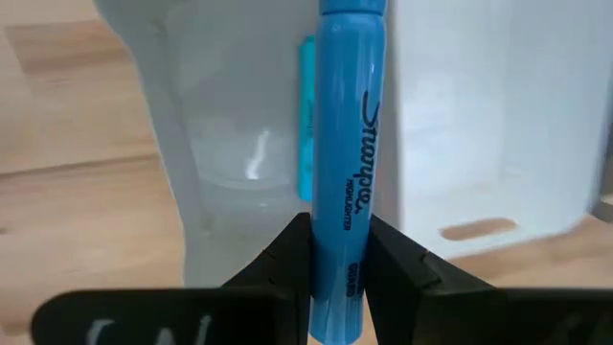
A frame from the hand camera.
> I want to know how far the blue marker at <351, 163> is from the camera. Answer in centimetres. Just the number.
7.5
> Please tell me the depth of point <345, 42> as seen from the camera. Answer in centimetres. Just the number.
6.8
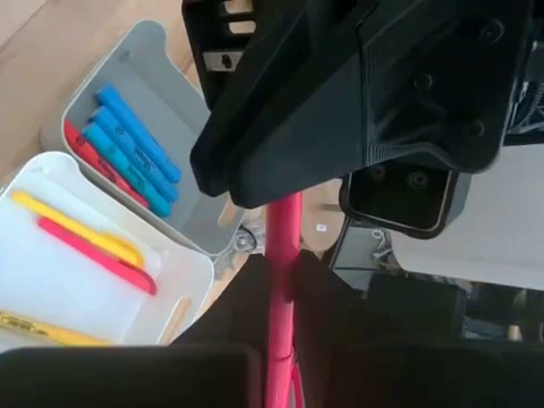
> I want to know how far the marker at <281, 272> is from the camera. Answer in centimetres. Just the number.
9.9
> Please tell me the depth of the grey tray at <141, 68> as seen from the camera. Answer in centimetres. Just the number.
35.7
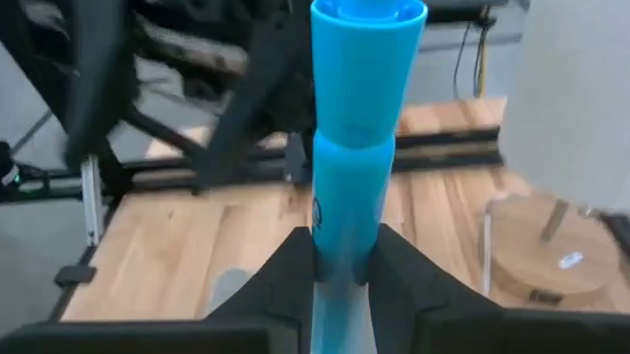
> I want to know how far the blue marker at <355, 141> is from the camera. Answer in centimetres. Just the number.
7.9
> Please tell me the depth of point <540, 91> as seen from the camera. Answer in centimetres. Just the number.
30.1
